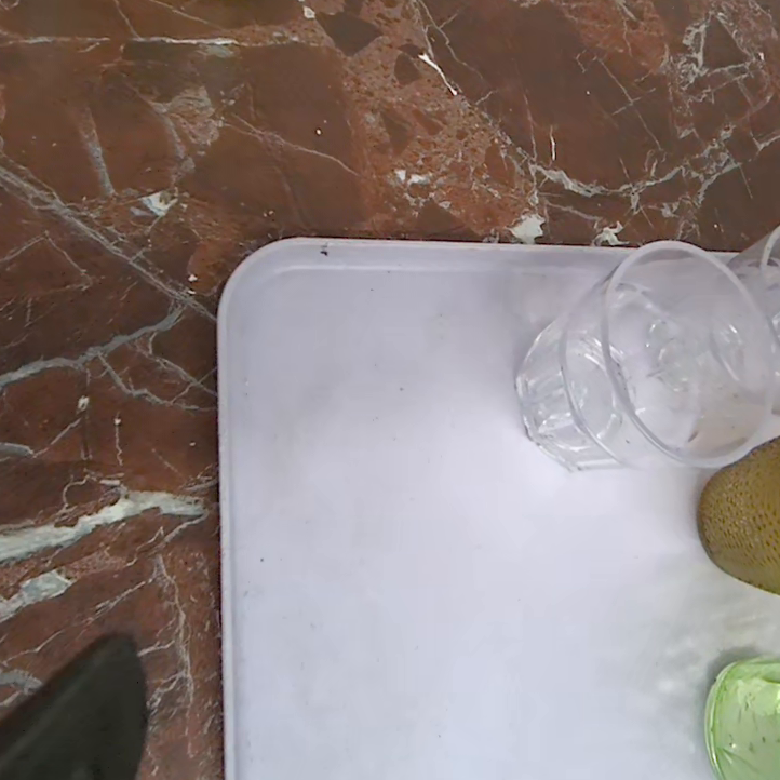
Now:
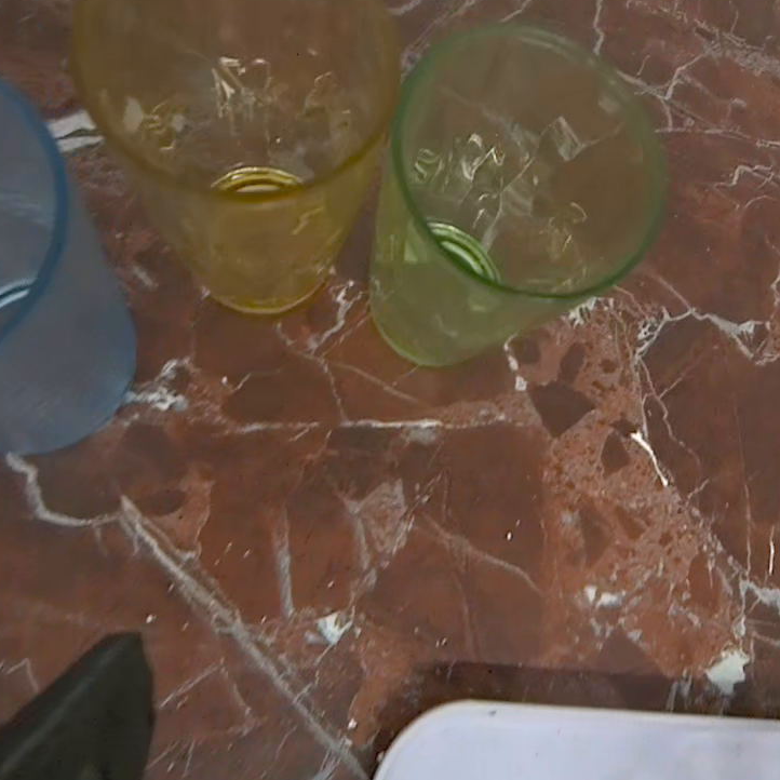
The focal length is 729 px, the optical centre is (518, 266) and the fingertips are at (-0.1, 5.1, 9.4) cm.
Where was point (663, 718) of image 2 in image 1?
[480, 246]
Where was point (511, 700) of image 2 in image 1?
[339, 237]
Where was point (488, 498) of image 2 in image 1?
[294, 102]
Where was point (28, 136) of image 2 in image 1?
out of view
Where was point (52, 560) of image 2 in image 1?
out of view
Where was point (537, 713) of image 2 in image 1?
[366, 250]
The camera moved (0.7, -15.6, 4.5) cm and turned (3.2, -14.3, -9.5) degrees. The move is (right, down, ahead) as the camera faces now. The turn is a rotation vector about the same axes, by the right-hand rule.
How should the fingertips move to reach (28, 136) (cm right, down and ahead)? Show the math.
In image 1: out of view, so can't triangulate
Depth by eye ~ 17.5 cm
Right of the camera ~ -11.8 cm
Down from the camera ~ -2.9 cm
From the fingertips = (right, down, depth) - fingertips = (-11.8, -2.9, 17.5) - (-0.1, 5.1, 9.4) = (-11.7, -8.0, 8.1) cm
If I closed now, would that point be between the fingertips? no
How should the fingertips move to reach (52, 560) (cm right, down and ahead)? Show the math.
In image 1: out of view, so can't triangulate
Depth by eye ~ 26.5 cm
Right of the camera ~ -17.0 cm
Down from the camera ~ 10.0 cm
From the fingertips = (right, down, depth) - fingertips = (-17.0, 10.0, 26.5) - (-0.1, 5.1, 9.4) = (-16.9, 4.9, 17.1) cm
If I closed now, would that point be between the fingertips? no
